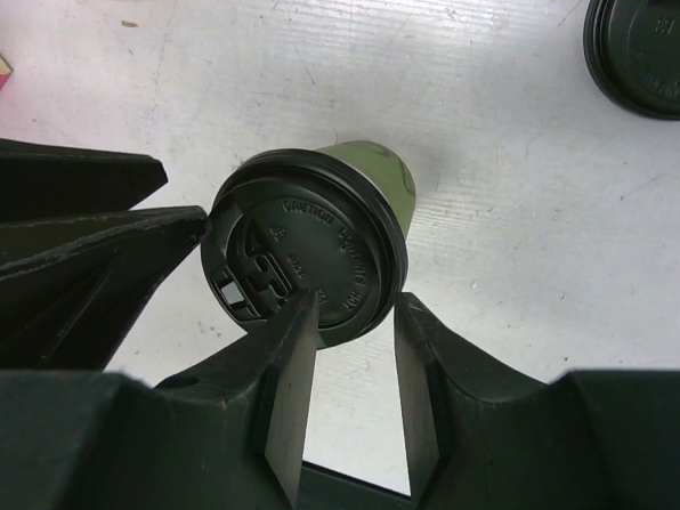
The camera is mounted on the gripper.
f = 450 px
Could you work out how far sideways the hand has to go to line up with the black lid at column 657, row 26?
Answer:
13.4 cm to the right, approximately.
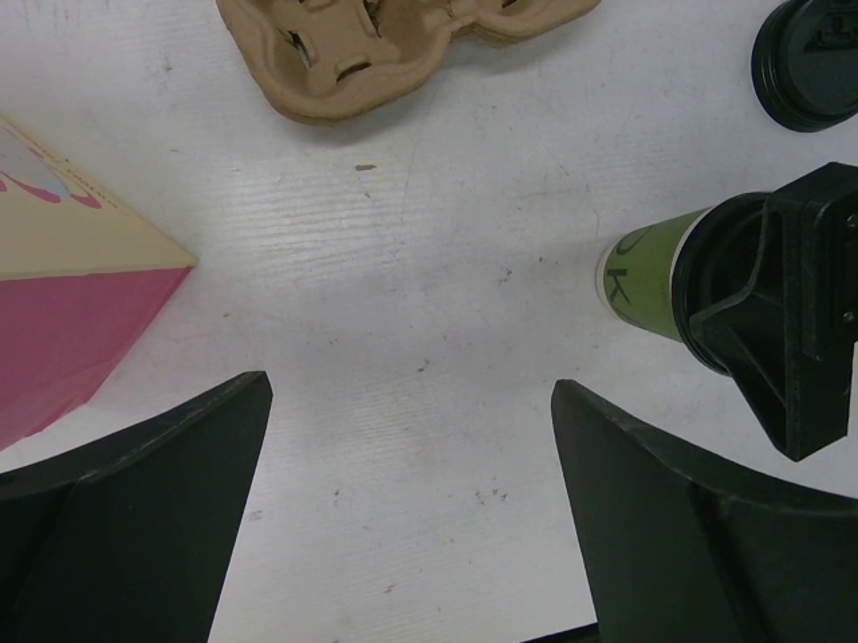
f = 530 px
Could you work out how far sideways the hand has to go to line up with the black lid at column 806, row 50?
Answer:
25.0 cm to the right, approximately.
